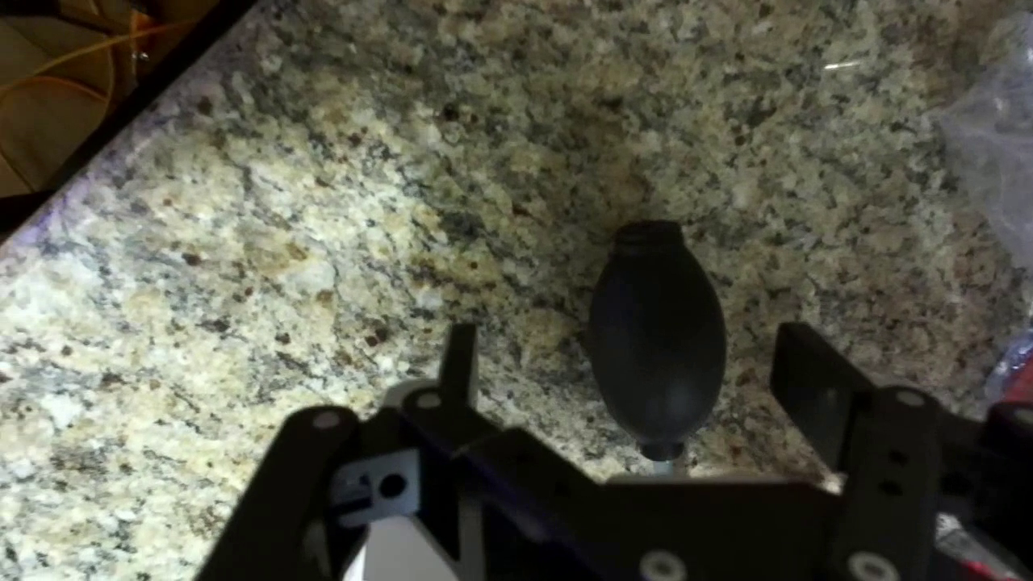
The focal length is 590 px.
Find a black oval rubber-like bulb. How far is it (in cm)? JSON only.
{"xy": [658, 348], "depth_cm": 20.8}
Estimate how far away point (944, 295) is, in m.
0.28
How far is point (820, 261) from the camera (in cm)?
26.9
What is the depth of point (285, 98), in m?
0.21
